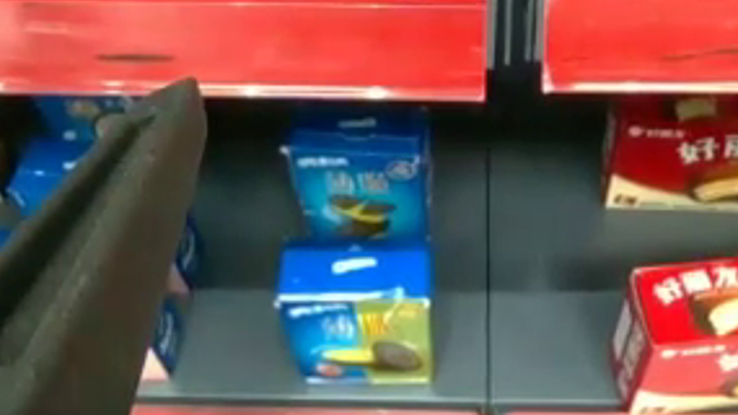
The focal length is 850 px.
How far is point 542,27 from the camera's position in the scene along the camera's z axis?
0.316 m

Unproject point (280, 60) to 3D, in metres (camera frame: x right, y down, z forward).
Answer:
(-0.034, -0.057, 0.328)

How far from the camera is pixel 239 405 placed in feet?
2.092

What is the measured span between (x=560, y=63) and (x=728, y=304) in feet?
1.001

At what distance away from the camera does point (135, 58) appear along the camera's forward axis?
13.04 inches

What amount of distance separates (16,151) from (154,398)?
25.3 cm

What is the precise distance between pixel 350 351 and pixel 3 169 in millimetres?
345

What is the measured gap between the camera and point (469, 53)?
1.048 ft

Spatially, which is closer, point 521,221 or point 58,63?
point 58,63

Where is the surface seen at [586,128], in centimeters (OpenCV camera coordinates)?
(19.8, -7.3, 75.2)

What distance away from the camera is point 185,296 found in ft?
2.186

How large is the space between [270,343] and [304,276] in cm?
10.7

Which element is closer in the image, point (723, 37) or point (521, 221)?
point (723, 37)

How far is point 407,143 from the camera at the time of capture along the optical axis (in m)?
0.600

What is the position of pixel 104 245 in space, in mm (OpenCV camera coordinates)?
(-29, 4, 96)

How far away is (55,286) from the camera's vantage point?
0.093 m

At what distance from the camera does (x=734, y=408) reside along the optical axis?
601mm

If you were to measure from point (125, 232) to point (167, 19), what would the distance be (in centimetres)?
23.8

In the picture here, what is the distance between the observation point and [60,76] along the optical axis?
1.106ft

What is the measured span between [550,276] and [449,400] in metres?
0.132
